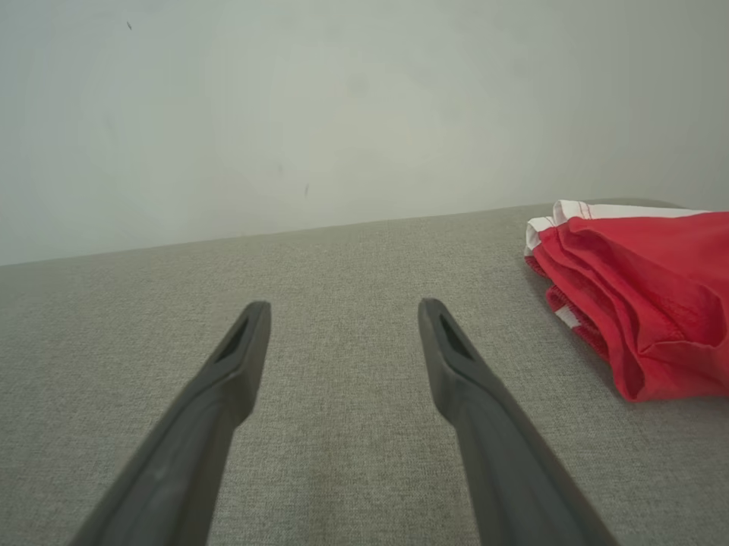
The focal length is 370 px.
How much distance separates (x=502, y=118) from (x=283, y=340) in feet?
1.42

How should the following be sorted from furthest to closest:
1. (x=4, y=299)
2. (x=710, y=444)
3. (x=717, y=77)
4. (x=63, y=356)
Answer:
(x=717, y=77), (x=4, y=299), (x=63, y=356), (x=710, y=444)

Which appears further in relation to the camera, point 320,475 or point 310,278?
point 310,278

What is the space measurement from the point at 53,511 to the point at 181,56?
51.7cm

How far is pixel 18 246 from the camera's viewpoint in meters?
0.61

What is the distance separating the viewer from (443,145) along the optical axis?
52.5 centimetres

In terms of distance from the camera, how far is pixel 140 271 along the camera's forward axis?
357 mm

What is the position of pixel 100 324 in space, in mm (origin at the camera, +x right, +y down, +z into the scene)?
(-205, 40, 278)

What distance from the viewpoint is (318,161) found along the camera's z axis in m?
0.54

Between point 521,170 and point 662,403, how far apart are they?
0.42 meters

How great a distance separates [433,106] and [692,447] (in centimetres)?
45.9

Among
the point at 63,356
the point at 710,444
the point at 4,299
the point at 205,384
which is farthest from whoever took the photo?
the point at 4,299

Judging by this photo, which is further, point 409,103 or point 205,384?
point 409,103

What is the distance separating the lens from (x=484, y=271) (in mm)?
290

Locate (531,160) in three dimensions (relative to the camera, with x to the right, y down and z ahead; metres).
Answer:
(0.233, -0.156, 0.529)

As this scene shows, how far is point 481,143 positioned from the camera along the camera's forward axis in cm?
52.1

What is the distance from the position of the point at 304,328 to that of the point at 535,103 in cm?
44.3

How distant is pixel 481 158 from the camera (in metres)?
0.53

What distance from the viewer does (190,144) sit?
1.750 ft

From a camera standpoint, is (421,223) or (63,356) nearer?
(63,356)

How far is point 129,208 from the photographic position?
57.8 centimetres

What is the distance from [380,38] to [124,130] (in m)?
0.37

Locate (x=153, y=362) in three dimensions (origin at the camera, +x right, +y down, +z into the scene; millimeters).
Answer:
(-138, 59, 234)
